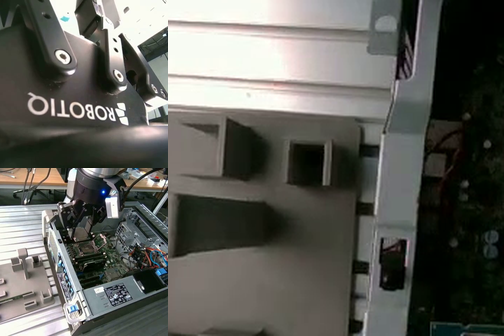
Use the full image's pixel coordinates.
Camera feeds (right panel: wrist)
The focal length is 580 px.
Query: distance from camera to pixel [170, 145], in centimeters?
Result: About 41.7 cm.
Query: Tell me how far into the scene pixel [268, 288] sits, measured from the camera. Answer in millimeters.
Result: I'd estimate 392 mm.
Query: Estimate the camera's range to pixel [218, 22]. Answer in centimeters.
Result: 42.4 cm.
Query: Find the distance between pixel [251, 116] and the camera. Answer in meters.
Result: Pixel [251, 116] sits about 0.407 m away.
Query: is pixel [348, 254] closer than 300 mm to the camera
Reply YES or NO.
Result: NO
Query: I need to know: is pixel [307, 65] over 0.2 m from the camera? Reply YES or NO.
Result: YES
